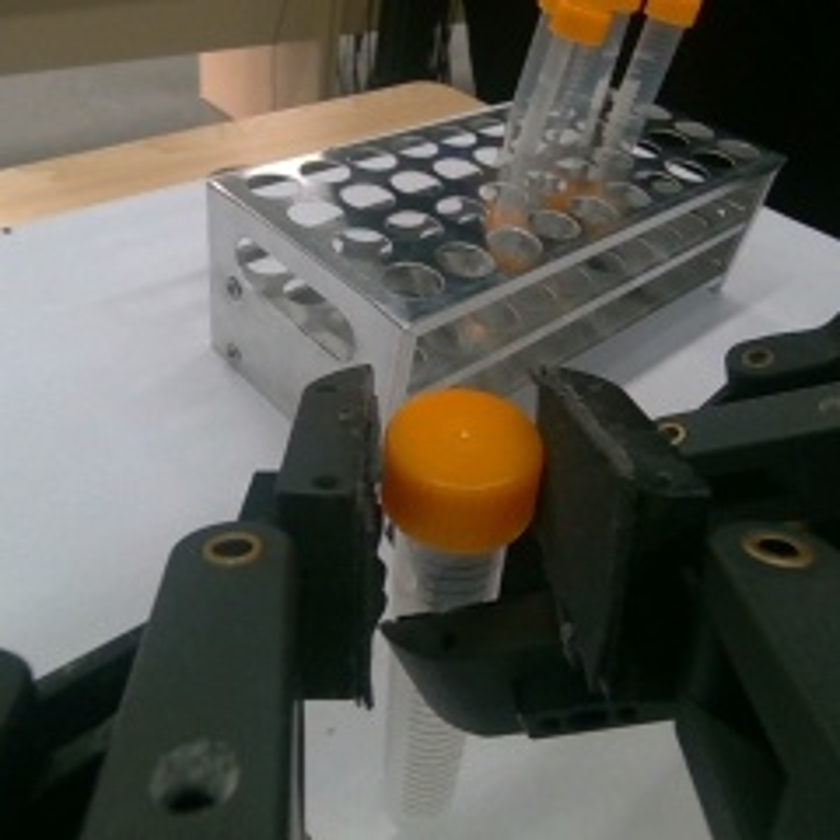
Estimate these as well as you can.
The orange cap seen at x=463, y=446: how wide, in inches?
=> About 0.7 inches across.
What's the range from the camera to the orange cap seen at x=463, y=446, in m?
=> Roughly 0.090 meters.
